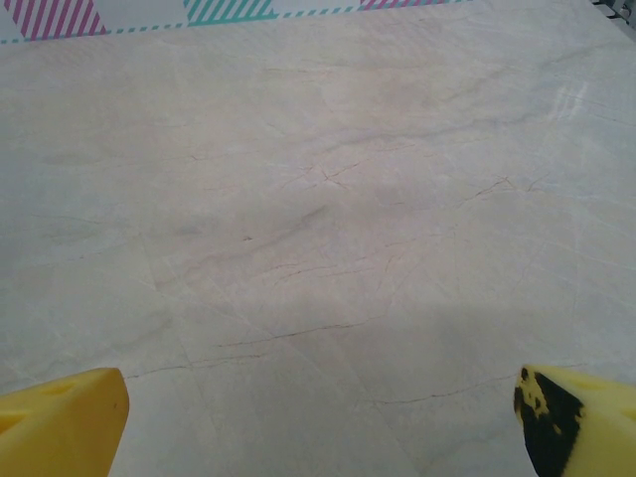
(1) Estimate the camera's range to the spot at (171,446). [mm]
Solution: 143 millimeters.
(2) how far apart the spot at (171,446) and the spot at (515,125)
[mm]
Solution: 252 millimeters.
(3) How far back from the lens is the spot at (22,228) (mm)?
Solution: 220 millimeters.
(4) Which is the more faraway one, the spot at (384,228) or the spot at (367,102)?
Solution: The spot at (367,102).
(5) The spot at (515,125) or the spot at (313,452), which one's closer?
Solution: The spot at (313,452).
